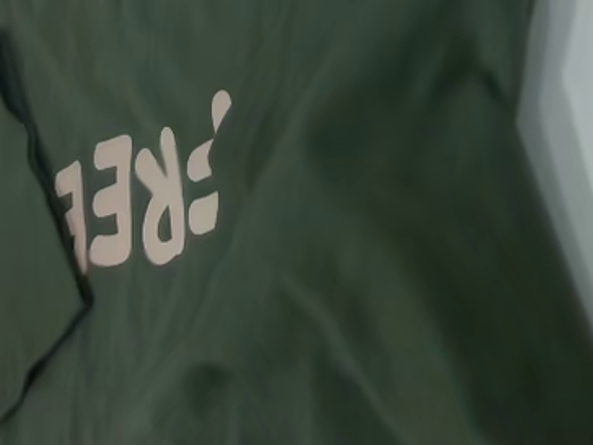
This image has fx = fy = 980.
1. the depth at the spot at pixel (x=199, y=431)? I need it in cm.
Roughly 35.5 centimeters.
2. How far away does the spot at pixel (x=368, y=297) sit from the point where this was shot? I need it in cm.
Around 26.7 centimeters.
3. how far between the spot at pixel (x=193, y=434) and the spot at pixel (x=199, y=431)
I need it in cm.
About 0.4 centimeters apart.
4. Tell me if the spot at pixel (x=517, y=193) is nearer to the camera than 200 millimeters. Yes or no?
No.
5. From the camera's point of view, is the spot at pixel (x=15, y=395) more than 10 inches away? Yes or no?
Yes.
